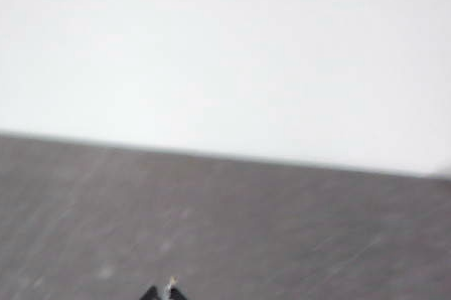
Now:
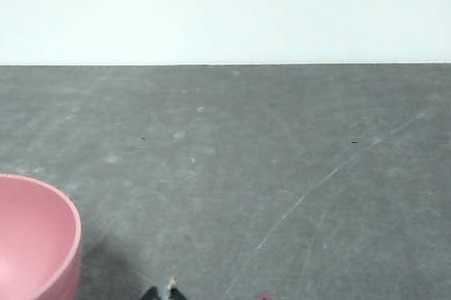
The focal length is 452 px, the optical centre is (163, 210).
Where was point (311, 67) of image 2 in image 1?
[286, 166]
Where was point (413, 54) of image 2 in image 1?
[376, 160]
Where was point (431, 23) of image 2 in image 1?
[393, 137]
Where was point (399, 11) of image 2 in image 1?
[366, 125]
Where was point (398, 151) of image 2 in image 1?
[352, 283]
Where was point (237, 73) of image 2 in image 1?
[220, 167]
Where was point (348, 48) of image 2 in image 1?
[320, 150]
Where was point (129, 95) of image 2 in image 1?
[122, 186]
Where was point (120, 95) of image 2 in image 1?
[114, 185]
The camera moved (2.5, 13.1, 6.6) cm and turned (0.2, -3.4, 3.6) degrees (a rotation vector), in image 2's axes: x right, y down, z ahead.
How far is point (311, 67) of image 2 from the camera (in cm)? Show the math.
Match in image 1: (286, 166)
Lens distortion: small
Corrected for the turn = (286, 166) rotated by (-0.2, 3.4, -3.6) degrees = (312, 158)
Shift in y = 158 - 67 = 91 px
Pixels from centre = 158 - 210 = -52 px
Depth = (focal length * move down - pixels from centre * move ahead) / shift = (452 * 13.1 - (-52) * 6.6) / 91 = (5921.2 - (-343.2)) / 91 = 6264.4 / 91 = 68.8 cm
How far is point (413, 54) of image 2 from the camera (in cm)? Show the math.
Match in image 1: (376, 160)
Lens distortion: small
Corrected for the turn = (376, 160) rotated by (-0.2, 3.4, -3.6) degrees = (406, 146)
Shift in y = 146 - 54 = 92 px
Pixels from centre = 146 - 210 = -64 px
Depth = (focal length * move down - pixels from centre * move ahead) / shift = (452 * 13.1 - (-64) * 6.6) / 92 = (5921.2 - (-422.4)) / 92 = 6343.6 / 92 = 69.0 cm
